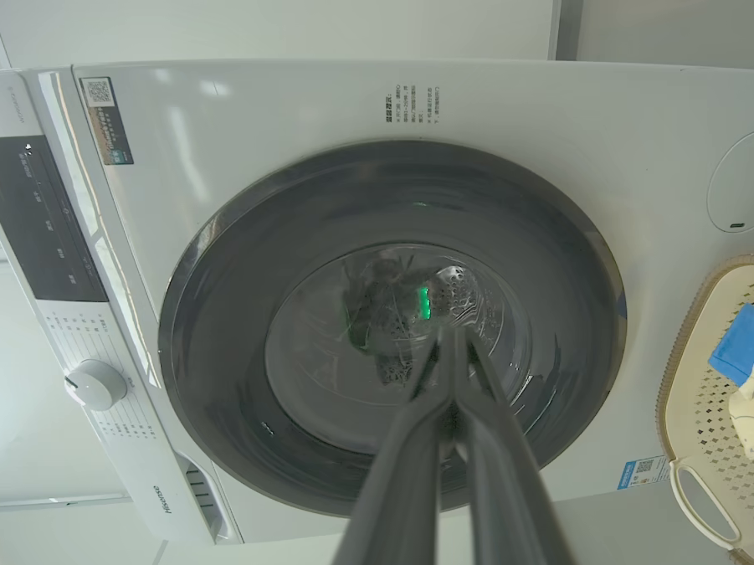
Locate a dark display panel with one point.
[39, 217]
